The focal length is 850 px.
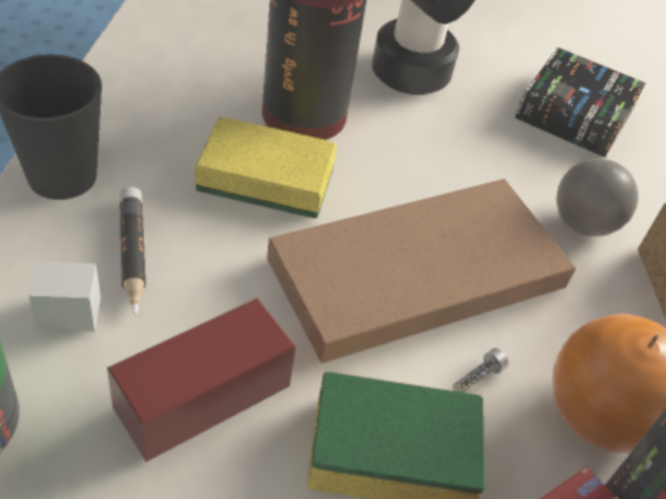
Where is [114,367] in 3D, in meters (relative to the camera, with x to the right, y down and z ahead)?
(-0.120, 0.064, 0.461)

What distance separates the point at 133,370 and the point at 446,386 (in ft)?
0.640

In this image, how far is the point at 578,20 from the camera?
0.834 m

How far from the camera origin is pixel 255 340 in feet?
1.588

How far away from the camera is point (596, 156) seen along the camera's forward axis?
700 millimetres

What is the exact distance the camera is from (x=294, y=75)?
62.4 centimetres

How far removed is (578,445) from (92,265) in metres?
0.316

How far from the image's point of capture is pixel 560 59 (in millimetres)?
736

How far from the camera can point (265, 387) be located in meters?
0.498

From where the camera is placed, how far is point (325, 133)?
668 millimetres

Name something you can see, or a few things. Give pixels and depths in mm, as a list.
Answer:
- sponge (397,443): 464 mm
- box (414,268): 565 mm

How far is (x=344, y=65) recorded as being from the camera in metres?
0.626

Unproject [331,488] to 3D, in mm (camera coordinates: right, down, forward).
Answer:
(-1, 132, 468)
